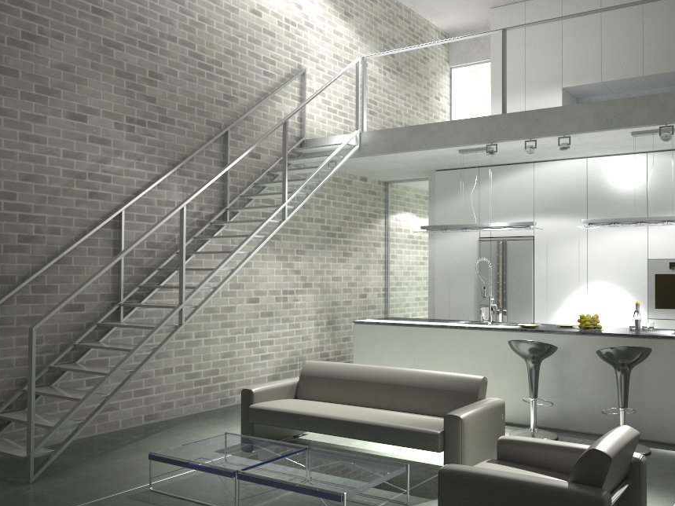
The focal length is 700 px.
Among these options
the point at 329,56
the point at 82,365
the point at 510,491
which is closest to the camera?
the point at 510,491

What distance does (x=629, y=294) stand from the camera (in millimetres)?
8222

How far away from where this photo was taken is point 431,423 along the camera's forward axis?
5176 mm

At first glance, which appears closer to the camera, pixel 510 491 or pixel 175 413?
pixel 510 491

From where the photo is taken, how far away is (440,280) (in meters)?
9.66

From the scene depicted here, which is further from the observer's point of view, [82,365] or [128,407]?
[128,407]

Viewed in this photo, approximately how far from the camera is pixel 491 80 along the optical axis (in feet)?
38.0

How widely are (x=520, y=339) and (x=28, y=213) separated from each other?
4.77m

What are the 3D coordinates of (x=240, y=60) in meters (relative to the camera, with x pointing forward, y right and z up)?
(8.28, -1.15, 2.28)

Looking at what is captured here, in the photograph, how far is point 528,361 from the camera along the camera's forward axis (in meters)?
6.47

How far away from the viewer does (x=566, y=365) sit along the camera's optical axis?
6751 millimetres

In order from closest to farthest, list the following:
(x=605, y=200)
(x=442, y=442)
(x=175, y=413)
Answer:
(x=442, y=442)
(x=175, y=413)
(x=605, y=200)

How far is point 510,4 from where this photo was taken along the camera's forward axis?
37.6 feet

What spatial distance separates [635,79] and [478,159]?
11.1ft

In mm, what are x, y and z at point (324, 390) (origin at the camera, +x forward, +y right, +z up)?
(6270, -112, -1234)

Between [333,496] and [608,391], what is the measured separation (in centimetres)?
362

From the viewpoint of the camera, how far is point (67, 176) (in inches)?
251

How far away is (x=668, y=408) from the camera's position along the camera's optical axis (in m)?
6.22

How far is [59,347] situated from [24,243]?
38.7 inches

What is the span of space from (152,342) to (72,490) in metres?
2.36

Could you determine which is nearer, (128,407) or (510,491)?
(510,491)

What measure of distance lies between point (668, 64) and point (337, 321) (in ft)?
19.9

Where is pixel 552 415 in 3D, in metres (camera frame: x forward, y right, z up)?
(6.81, 2.13, -1.60)
